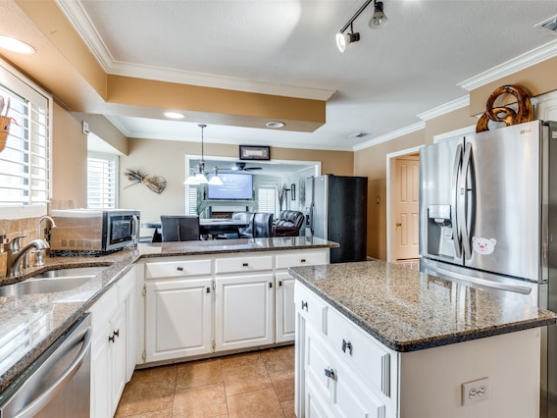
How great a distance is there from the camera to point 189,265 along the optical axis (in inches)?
89.1

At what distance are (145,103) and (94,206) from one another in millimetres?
2356

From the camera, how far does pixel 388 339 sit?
2.64 ft

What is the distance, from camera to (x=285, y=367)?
2.28 meters

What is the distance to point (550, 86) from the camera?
83.6 inches

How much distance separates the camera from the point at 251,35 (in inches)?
78.9

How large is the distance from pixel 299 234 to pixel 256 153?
1.90 metres

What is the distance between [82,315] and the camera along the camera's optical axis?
1.23 meters

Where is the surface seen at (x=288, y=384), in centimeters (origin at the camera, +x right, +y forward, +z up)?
(8, 207, -127)

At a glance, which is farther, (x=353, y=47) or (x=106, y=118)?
(x=106, y=118)

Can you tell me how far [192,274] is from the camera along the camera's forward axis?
228 cm

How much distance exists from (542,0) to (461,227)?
4.72ft

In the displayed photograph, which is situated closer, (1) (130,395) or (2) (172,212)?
(1) (130,395)

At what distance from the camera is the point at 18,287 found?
1.58 meters

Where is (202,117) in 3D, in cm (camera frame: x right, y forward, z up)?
(-73, 276, 88)

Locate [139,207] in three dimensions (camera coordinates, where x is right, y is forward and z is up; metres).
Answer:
(-2.43, 5.07, 0.03)

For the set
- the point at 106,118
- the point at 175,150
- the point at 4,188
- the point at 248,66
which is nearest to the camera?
the point at 4,188

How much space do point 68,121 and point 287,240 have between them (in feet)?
7.20

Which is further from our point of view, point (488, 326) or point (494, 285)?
point (494, 285)

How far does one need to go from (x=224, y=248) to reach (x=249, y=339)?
0.80m

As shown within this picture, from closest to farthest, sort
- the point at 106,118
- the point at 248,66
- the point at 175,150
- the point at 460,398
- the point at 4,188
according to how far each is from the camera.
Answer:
the point at 460,398, the point at 4,188, the point at 248,66, the point at 106,118, the point at 175,150

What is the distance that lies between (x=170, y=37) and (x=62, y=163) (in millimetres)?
1327

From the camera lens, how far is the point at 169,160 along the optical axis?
5.19 m
